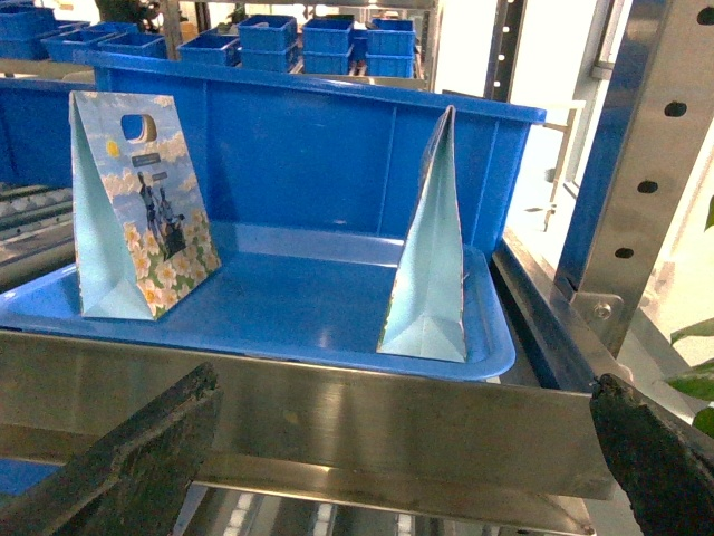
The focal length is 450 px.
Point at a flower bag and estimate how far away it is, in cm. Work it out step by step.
Position in the image: (141, 208)
Endpoints: (140, 94), (150, 320)
Size in pixels = √((150 - 140)² + (320 - 94)²) = 226 px
Real size ≈ 17.0 cm
Depth = focal length × real size / size in pixels = 450 × 17.0 / 226 = 33.8 cm
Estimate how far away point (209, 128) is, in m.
0.458
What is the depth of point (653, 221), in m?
0.309
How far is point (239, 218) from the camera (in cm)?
49.6
